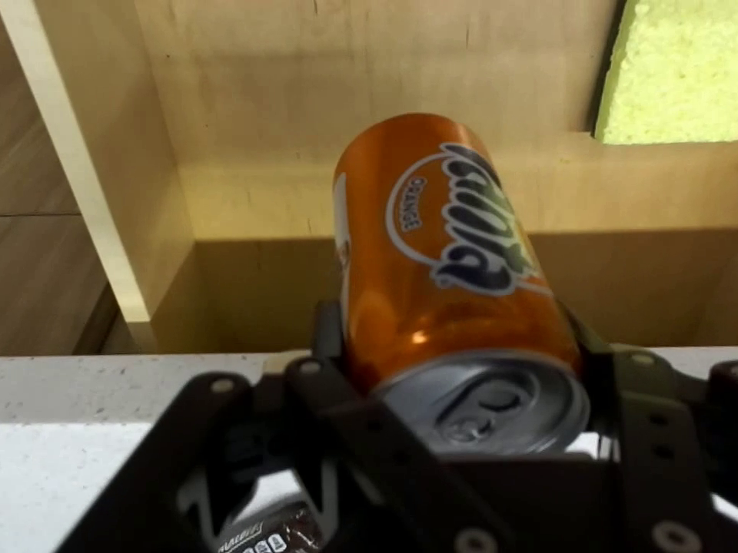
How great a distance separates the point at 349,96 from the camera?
0.294 metres

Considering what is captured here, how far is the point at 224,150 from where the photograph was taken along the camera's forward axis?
0.312 meters

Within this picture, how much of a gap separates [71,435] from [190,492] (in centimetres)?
16.8

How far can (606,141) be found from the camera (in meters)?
0.290

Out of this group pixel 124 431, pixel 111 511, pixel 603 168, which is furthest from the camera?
pixel 603 168

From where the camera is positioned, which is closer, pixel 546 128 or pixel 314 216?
pixel 546 128

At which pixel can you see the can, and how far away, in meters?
[439,231], 0.146 meters

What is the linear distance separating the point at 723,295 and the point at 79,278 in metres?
0.410

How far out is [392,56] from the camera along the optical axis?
281 mm

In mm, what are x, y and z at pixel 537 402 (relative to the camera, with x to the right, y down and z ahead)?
(39, 30, 135)

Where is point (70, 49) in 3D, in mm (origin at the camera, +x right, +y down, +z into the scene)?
(-111, -85, 202)

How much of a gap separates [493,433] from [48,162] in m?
0.445

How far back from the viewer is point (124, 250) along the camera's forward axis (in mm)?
246

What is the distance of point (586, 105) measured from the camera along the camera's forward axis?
0.301 metres

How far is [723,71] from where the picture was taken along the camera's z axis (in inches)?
10.66

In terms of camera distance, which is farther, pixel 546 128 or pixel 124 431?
pixel 546 128

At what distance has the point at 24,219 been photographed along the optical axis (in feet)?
1.267

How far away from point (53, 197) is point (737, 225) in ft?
1.520
